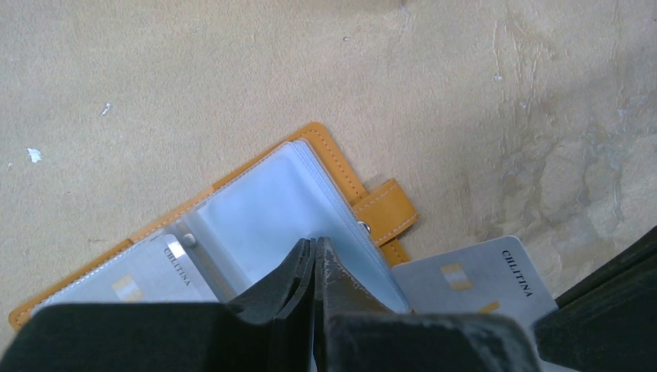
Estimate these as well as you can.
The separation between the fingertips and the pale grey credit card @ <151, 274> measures 70 mm.
